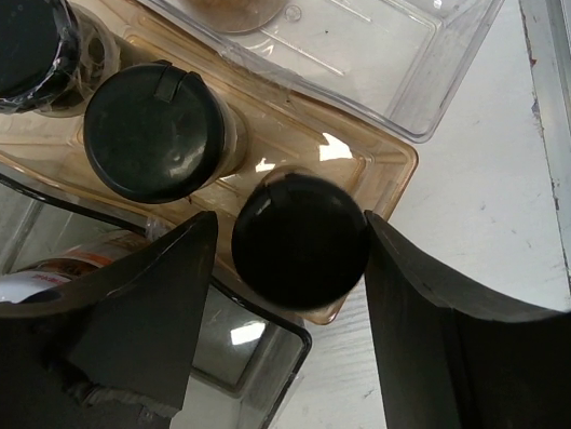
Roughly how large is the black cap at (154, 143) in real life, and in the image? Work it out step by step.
Real size ≈ 4.0 cm
Edges: (154, 63), (154, 202)
Size in the image = 202 - 63 = 139 px
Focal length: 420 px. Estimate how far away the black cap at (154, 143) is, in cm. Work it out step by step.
Depth = focal length × real size / size in the image = 420 × 4.0 / 139 = 12.1 cm
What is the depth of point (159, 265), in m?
0.097
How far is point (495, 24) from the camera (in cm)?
23.1
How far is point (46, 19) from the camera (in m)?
0.118
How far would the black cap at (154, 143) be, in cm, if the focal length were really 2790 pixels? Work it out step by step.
Depth = focal length × real size / size in the image = 2790 × 4.0 / 139 = 80.3 cm
